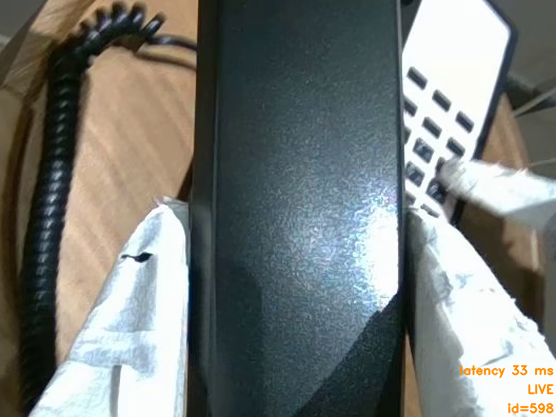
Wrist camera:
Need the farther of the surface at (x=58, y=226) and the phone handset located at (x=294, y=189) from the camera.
surface at (x=58, y=226)
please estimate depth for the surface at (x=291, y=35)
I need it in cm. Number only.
11.1
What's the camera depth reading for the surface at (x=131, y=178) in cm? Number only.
32.5
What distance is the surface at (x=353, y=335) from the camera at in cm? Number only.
10.0
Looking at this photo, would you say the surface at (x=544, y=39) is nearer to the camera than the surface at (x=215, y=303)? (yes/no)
No.
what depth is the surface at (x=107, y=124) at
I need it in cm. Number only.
32.2
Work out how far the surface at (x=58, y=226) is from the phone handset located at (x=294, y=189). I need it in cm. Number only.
20.1
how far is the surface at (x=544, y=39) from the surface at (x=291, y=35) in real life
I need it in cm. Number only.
75.3
